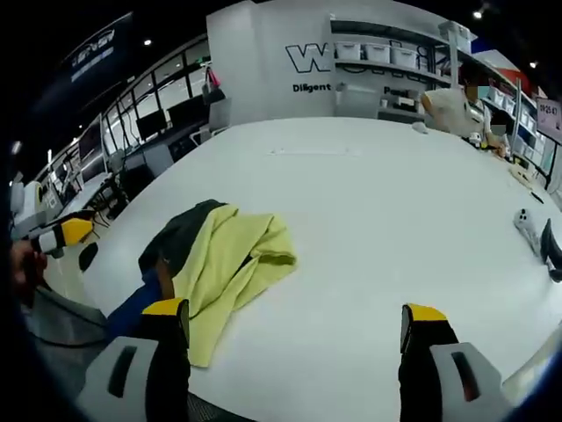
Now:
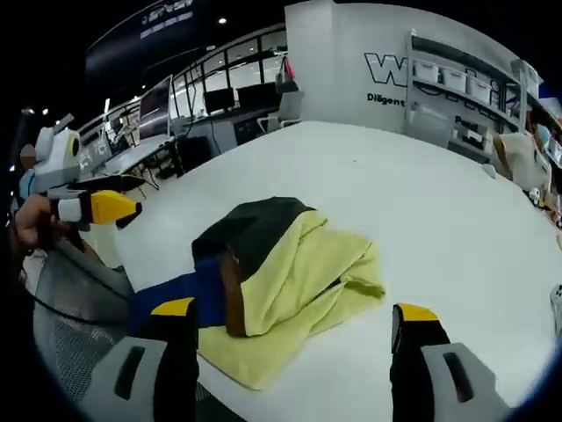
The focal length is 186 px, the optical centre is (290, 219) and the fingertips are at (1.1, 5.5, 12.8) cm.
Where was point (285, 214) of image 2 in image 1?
[201, 214]
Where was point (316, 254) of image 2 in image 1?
[227, 240]
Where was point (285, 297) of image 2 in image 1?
[206, 281]
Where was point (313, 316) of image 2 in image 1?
[233, 293]
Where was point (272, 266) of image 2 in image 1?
[192, 259]
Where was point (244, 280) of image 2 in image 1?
[174, 275]
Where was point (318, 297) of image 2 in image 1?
[235, 276]
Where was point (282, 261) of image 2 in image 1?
[199, 252]
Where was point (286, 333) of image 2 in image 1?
[213, 312]
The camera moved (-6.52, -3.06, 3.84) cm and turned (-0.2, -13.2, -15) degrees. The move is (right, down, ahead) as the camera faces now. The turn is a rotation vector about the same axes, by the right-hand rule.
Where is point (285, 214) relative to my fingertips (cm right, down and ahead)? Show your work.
In image 1: (201, 214)
Lens distortion: too large to triangulate
Depth by eye ≈ 26.5 cm
Right of the camera = (x - centre x) × depth / focal length = (285 - 290) × 26.5 / 186 = -0.7 cm
Down from the camera = (y - centre y) × depth / focal length = (214 - 219) × 26.5 / 186 = -0.7 cm
From the fingertips = (right, down, depth) - fingertips = (-0.7, -0.7, 26.5) - (1.1, 5.5, 12.8) = (-1.8, -6.2, 13.7) cm
Between the fingers? no
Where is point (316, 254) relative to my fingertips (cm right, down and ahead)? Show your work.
In image 1: (227, 240)
Lens distortion: too large to triangulate
Depth by eye ≈ 22.2 cm
Right of the camera = (x - centre x) × depth / focal length = (316 - 290) × 22.2 / 186 = 3.1 cm
Down from the camera = (y - centre y) × depth / focal length = (254 - 219) × 22.2 / 186 = 4.2 cm
From the fingertips = (right, down, depth) - fingertips = (3.1, 4.2, 22.2) - (1.1, 5.5, 12.8) = (2.0, -1.3, 9.4) cm
Between the fingers? no
